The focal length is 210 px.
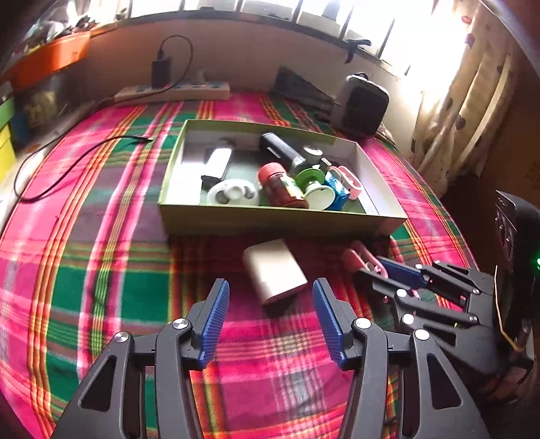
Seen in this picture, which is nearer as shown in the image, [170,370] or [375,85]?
[170,370]

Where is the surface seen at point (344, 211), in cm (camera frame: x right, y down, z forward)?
(8.5, -2.1, 22.3)

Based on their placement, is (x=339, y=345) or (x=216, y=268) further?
(x=216, y=268)

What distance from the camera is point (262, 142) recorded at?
236mm

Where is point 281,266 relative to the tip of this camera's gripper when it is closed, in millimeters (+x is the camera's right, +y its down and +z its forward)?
(8, -10, 11)

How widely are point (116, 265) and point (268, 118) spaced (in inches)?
13.16

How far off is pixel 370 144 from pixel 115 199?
0.48 m

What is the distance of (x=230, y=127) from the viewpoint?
231 mm

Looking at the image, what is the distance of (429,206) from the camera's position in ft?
1.00

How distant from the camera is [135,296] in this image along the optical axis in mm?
119

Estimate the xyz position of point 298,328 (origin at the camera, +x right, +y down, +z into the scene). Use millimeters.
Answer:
(21, 70, 135)

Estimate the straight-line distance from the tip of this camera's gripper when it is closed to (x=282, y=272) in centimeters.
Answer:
1.4

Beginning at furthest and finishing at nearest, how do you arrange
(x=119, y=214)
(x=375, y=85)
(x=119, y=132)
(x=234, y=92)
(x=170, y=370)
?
(x=234, y=92)
(x=375, y=85)
(x=119, y=132)
(x=119, y=214)
(x=170, y=370)

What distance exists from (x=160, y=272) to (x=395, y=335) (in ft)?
0.49

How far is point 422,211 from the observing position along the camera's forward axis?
284mm

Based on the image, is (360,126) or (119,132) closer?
(119,132)

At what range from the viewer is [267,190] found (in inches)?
7.25

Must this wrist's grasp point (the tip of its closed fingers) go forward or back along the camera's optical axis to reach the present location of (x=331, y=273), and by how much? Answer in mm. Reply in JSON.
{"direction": "forward", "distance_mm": 40}

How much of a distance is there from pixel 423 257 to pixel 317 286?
7.99 inches

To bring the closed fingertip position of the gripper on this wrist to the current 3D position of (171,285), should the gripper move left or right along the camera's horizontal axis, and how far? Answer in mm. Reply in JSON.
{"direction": "left", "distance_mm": 69}

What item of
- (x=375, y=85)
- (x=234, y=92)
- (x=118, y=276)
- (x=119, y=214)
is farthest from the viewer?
(x=234, y=92)

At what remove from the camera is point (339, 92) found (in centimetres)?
34.0

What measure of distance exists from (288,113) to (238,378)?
44.1 cm

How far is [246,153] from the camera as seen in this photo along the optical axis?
0.24 metres

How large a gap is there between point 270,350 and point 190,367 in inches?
2.82

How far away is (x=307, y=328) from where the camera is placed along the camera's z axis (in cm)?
13.6

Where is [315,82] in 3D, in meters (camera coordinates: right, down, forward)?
(0.124, -0.400, 0.451)
